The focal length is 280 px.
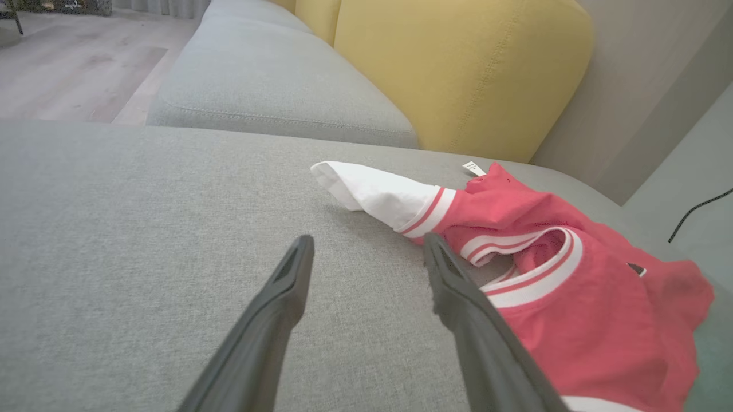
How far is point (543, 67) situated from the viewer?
1.857 feet

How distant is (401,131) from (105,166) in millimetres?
536

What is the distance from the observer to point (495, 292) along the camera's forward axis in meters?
0.198

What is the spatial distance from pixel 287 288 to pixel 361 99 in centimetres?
64.3

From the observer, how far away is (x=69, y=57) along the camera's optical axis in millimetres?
1315

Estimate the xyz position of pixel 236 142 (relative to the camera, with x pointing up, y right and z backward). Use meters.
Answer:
(0.092, -0.158, -0.337)

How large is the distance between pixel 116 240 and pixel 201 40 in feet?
2.693

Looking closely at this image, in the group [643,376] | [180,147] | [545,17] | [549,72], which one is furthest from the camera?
[549,72]

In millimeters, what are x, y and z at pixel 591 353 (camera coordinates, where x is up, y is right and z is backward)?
(-92, 151, -182)

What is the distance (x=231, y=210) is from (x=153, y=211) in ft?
0.181

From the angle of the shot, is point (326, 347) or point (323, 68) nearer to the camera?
point (326, 347)

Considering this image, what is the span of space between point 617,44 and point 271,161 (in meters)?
0.796

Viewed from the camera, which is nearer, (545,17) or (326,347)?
(326,347)

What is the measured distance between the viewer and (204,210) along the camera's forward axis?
0.735ft

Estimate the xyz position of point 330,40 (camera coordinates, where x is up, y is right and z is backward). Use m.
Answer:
(0.914, -0.187, -1.422)

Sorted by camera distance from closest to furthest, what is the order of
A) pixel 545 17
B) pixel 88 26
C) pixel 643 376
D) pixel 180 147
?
pixel 643 376, pixel 180 147, pixel 545 17, pixel 88 26

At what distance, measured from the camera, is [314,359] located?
0.160 metres

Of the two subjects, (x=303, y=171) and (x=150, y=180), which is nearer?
(x=150, y=180)

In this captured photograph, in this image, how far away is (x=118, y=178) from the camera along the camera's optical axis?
0.232 m

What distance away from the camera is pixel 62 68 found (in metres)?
1.191

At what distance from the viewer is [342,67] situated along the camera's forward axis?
86.5 centimetres

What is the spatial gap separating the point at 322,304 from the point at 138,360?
10.1cm

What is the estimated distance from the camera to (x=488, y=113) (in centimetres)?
60.9
